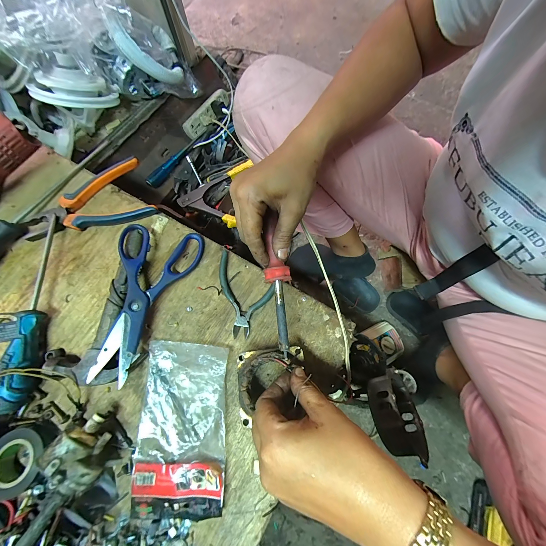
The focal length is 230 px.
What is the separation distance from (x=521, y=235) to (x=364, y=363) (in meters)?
0.24

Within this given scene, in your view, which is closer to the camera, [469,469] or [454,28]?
[454,28]

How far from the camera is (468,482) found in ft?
1.69

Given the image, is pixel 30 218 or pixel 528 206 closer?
pixel 528 206

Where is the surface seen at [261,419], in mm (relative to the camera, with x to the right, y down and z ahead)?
(-9, 115, 183)

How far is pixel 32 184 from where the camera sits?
0.37 meters

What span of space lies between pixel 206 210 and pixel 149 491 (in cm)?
50.5

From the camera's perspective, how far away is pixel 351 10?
1030 mm

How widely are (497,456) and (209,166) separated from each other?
753mm

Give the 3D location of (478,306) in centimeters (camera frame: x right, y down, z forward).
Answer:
(29.0, 4.7, 32.9)

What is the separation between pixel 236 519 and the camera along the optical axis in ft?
0.80

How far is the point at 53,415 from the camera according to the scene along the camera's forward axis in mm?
274

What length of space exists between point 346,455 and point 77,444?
25.7 cm

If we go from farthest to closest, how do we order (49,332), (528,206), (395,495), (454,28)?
(49,332), (454,28), (528,206), (395,495)

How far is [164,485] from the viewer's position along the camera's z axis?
248 mm

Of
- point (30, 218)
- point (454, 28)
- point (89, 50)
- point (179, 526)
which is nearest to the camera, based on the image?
point (454, 28)

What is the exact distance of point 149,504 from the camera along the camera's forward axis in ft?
0.81

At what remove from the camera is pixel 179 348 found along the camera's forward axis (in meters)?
0.29

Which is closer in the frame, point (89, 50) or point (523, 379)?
point (523, 379)

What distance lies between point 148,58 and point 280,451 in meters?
0.76

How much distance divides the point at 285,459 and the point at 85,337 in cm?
29.4

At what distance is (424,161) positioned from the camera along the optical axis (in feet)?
1.19

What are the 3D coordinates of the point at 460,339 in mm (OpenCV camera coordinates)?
(275, 98, 343)
